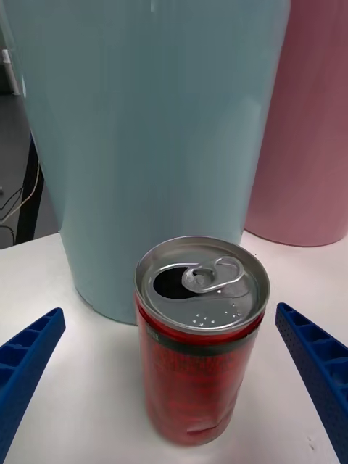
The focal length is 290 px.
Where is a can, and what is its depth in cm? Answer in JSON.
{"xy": [199, 317], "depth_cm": 9.7}
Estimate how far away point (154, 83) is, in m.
0.11
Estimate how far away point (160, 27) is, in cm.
10.3
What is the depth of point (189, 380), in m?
0.11
